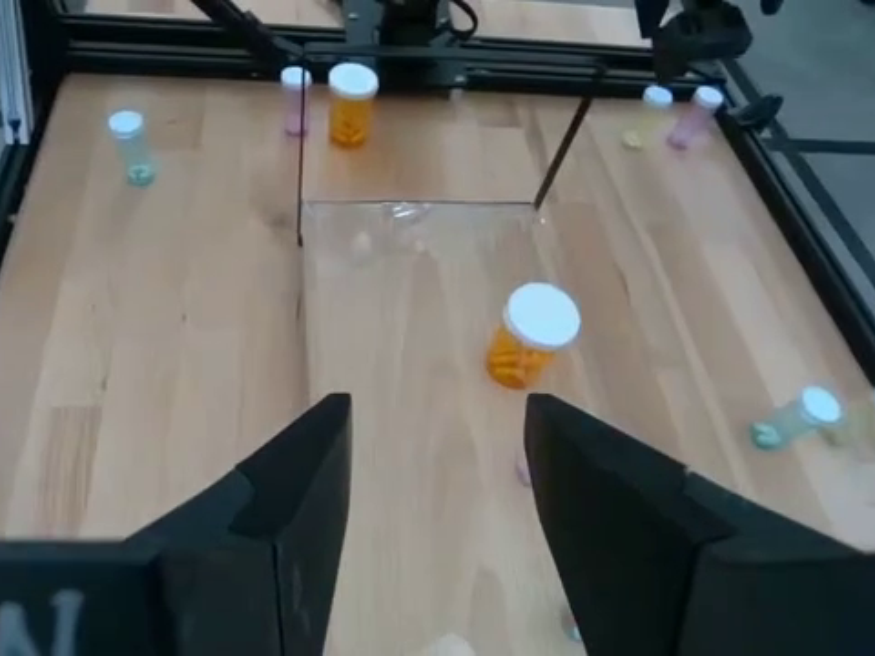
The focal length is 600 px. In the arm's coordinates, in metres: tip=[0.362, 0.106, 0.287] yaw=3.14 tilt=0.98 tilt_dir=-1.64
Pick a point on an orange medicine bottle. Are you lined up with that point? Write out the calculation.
Orange medicine bottle: at (536, 328)
Where the gripper would land if lowered straight down: (354, 629)
Error right in the image ≈ 0.103 m
Error up in the image ≈ 0.154 m
Image right, in the arm's axes = (cos(yaw), sin(yaw)) = (cos(3.14), sin(3.14)) = (-1.000, 0.002)
Image up, in the arm's axes = (-sin(yaw), cos(yaw)) = (-0.002, -1.000)
Move = error right × image right + error up × image up = 0.103 × (-1.000, 0.002) + 0.154 × (-0.002, -1.000) = (-0.103, -0.154) m
New position = tip + move = (0.362, 0.106) + (-0.103, -0.154) = (0.259, -0.048) m
Distance to move = √((-0.103)² + (-0.154)²) = 0.185 m
Lined up (within 0.02 m)? 0.185 ≥ 0.02, so no
